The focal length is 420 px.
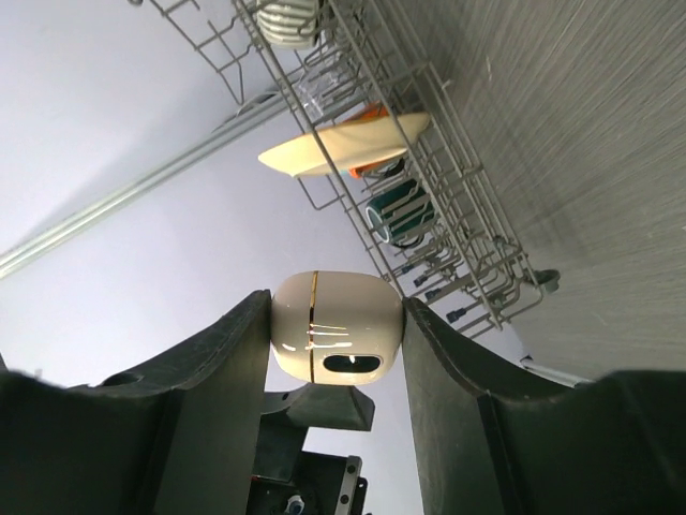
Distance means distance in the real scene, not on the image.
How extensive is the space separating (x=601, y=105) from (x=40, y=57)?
0.645 meters

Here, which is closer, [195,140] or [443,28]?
[443,28]

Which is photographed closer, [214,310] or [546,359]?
[546,359]

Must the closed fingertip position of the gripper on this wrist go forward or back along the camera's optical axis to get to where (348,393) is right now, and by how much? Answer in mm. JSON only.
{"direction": "forward", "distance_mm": 106}

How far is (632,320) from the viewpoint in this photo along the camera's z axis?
15.78 inches

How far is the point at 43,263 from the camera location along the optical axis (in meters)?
0.898

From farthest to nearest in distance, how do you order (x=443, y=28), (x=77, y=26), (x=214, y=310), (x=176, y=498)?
(x=214, y=310) → (x=77, y=26) → (x=443, y=28) → (x=176, y=498)

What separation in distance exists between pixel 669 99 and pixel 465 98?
238 mm

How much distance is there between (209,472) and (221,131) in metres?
0.907

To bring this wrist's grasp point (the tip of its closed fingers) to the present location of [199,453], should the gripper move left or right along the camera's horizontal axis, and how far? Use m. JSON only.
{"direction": "left", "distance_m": 0.022}

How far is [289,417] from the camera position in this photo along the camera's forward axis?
30.0cm

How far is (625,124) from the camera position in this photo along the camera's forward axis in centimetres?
28.2

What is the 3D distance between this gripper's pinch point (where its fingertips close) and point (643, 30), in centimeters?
24.1

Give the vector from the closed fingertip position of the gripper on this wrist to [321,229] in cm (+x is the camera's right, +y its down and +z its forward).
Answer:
(-4.6, -7.6, 72.8)

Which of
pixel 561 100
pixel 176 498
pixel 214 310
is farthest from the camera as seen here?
pixel 214 310

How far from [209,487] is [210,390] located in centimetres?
1.9

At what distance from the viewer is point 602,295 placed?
1.398ft

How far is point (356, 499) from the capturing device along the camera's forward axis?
0.276 meters

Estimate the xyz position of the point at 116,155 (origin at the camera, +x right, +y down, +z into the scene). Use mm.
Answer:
(-434, -193, 790)

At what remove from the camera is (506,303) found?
0.437 meters

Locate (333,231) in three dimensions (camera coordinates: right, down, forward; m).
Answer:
(-0.022, -0.053, 0.875)

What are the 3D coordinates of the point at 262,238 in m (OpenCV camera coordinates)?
(-0.173, -0.038, 0.881)

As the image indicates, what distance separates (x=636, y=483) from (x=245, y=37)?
0.775 meters

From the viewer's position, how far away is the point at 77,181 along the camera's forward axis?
79.7 centimetres

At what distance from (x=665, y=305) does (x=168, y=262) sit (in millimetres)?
837

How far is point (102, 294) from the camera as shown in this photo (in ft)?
2.903

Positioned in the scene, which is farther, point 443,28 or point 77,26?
point 77,26
